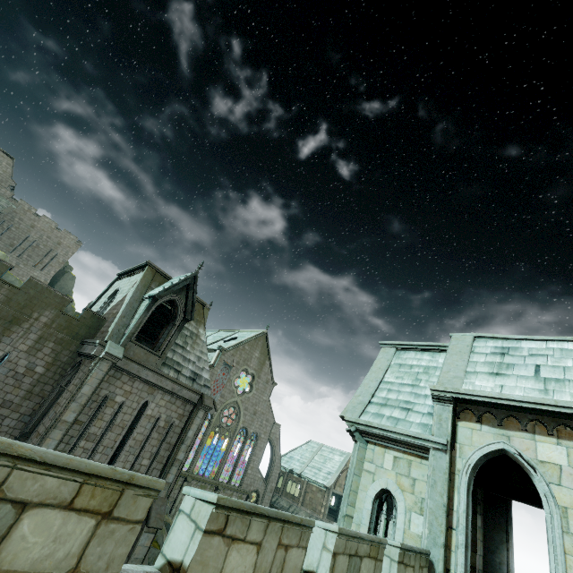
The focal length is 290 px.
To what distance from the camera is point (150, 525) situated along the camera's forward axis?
14.8 metres

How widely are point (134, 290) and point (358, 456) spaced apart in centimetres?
1538

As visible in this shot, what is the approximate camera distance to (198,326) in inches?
828

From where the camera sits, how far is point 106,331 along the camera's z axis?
1633 centimetres

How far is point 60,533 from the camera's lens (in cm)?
226

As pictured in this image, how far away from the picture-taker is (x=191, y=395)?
18.2 meters

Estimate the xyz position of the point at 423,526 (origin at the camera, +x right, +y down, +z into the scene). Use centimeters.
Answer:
(383, 669, 798)

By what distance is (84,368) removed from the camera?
1490 cm

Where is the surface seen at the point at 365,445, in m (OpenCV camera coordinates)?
(2.91, 5.83, 10.52)

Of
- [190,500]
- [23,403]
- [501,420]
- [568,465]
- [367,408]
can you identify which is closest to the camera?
[190,500]

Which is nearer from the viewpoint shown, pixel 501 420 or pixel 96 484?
pixel 96 484

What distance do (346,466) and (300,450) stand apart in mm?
9379

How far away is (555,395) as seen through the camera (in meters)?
7.88

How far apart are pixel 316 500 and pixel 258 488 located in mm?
10767

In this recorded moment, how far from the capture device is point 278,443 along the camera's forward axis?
4388cm

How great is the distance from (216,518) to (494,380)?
372 inches

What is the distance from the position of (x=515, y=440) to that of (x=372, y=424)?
13.5 feet

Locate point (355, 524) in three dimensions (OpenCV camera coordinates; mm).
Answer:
(2252, 7714, 9297)

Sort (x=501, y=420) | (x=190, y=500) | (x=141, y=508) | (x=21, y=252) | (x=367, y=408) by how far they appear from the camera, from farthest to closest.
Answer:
(x=21, y=252) → (x=367, y=408) → (x=501, y=420) → (x=190, y=500) → (x=141, y=508)

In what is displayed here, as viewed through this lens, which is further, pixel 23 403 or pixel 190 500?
pixel 23 403

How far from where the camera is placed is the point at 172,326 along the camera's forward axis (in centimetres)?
1870

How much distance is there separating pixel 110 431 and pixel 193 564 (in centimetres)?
1529

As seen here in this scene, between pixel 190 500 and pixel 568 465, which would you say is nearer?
pixel 190 500
